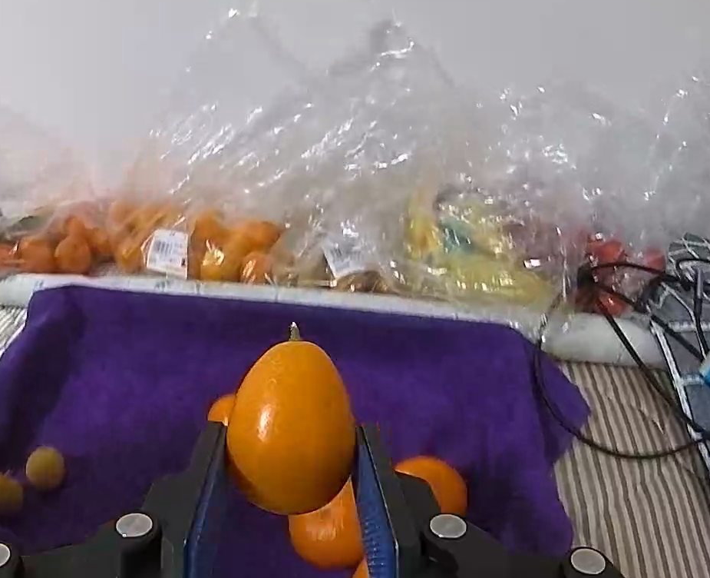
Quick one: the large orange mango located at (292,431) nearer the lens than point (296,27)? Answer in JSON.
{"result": true}
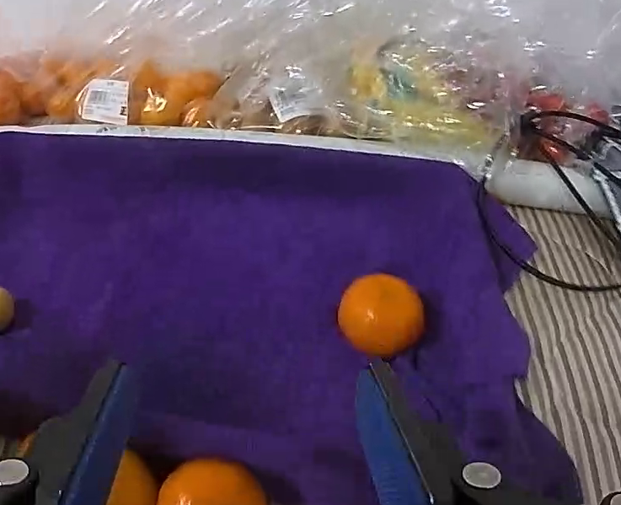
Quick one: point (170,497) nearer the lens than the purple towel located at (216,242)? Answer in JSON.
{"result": true}
